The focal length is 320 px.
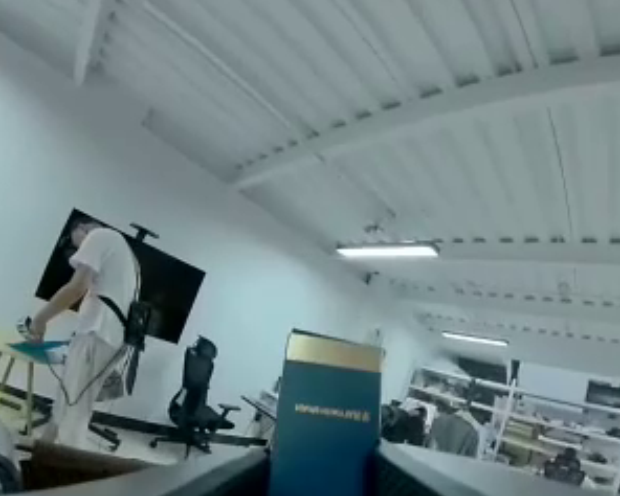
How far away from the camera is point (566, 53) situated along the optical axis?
1.081 meters

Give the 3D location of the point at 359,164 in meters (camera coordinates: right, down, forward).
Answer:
(0.395, -0.689, 2.536)

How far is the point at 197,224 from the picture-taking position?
3.044 metres

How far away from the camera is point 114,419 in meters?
2.351

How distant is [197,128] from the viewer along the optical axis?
2.840 meters

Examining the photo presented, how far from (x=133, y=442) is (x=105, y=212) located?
6.553 feet

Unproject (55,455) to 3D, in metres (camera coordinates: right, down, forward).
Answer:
(-0.362, 0.275, 0.316)

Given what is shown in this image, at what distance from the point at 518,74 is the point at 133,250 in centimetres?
278.6

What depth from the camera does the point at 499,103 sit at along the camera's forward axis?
129.7cm

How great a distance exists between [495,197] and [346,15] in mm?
1655

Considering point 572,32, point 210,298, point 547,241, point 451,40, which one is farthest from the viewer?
point 210,298

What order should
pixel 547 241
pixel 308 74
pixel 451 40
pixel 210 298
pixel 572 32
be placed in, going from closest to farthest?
pixel 572 32
pixel 451 40
pixel 308 74
pixel 547 241
pixel 210 298

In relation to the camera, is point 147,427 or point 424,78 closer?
point 424,78

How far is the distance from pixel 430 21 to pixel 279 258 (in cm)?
278.4

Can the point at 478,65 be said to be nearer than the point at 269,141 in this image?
Yes

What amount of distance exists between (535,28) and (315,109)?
4.670ft

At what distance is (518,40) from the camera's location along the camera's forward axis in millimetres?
1161

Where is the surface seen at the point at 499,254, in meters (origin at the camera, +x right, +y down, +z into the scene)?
(1.736, 0.026, 2.613)

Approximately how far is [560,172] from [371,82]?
1.323 meters

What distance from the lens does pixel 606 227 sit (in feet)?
6.009

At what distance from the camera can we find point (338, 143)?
2.079 m

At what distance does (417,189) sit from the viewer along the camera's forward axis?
8.333 ft

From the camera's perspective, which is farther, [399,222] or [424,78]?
[399,222]
